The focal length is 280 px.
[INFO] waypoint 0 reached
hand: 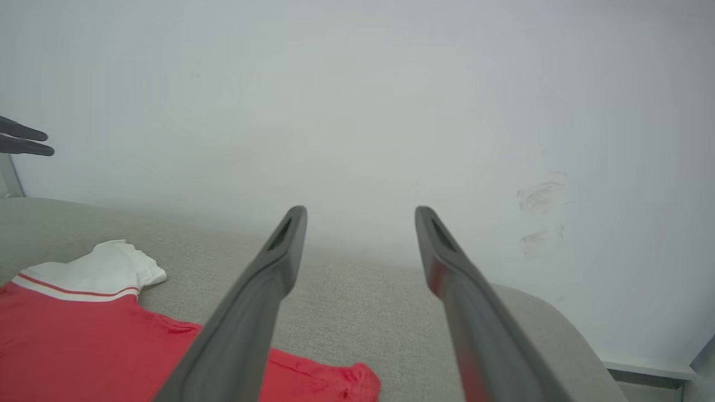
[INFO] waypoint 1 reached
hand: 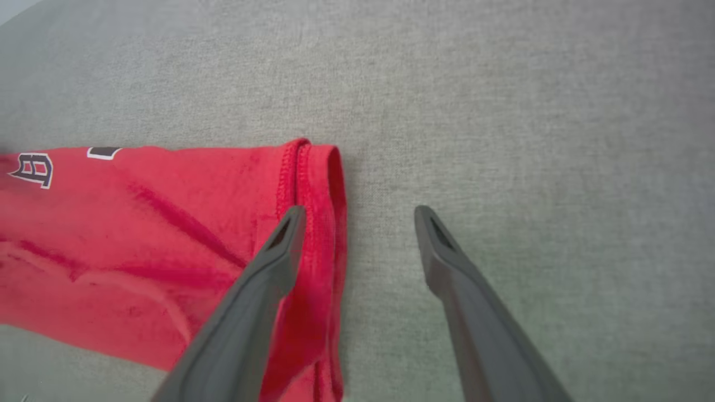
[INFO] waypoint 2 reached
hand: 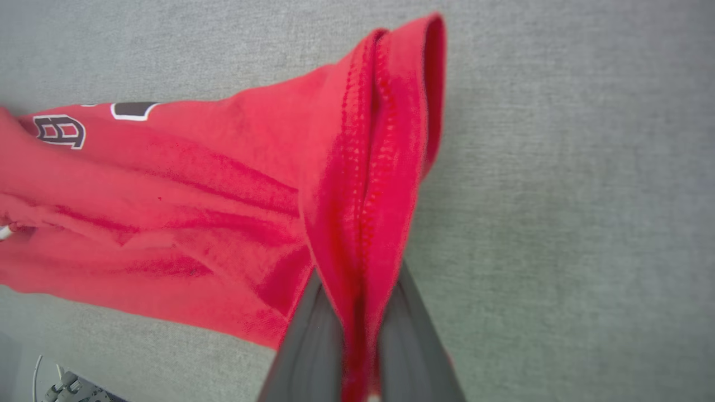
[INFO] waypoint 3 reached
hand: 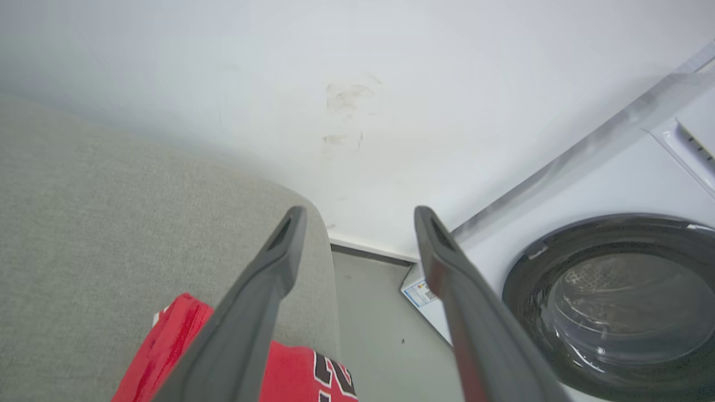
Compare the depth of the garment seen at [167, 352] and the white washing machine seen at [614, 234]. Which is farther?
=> the white washing machine
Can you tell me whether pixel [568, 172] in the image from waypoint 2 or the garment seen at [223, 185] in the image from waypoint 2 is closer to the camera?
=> pixel [568, 172] in the image from waypoint 2
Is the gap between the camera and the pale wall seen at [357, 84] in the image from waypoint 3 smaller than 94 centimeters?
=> yep
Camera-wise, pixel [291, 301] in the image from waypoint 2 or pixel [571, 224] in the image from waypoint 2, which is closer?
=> pixel [571, 224] in the image from waypoint 2
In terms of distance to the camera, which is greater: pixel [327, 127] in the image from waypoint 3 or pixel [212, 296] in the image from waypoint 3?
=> pixel [327, 127] in the image from waypoint 3
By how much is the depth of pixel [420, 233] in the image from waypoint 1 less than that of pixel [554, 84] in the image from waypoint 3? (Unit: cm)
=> 37.7 centimeters
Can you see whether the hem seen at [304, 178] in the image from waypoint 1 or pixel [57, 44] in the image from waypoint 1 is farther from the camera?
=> pixel [57, 44] in the image from waypoint 1
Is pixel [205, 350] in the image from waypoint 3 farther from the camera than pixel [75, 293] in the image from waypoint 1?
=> nope
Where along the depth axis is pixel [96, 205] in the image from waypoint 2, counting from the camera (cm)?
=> about 15.7 centimeters
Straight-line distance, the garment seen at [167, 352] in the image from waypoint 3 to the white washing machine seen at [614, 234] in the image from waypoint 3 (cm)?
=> about 67.2 centimeters
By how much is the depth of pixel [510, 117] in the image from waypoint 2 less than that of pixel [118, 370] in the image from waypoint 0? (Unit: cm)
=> 12.2 centimeters
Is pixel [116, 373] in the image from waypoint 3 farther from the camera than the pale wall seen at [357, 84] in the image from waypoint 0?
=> nope
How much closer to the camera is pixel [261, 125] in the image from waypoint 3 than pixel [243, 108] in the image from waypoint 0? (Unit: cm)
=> 7.6 centimeters
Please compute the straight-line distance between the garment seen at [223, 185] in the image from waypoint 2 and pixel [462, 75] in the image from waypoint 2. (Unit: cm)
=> about 12.3 centimeters
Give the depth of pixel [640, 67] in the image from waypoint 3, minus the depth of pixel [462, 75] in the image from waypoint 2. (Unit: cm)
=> 33.3 centimeters
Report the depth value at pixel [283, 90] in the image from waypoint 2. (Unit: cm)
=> about 12.2 centimeters
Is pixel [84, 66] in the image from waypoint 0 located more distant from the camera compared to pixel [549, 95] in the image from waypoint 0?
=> yep
